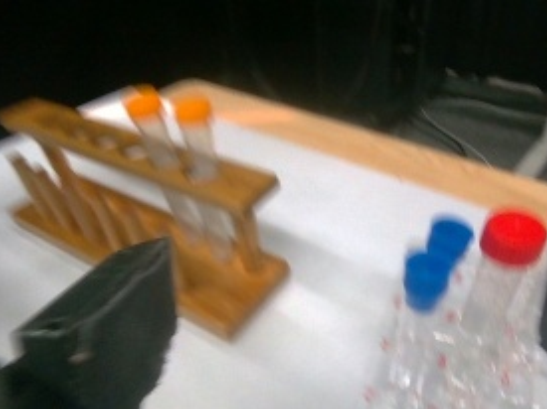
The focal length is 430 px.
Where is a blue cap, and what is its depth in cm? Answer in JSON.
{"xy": [426, 267], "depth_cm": 15.1}
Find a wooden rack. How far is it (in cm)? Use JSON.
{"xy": [90, 219], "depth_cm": 30.6}
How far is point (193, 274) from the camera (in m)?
0.295
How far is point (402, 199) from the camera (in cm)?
37.2
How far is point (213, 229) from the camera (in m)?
0.286
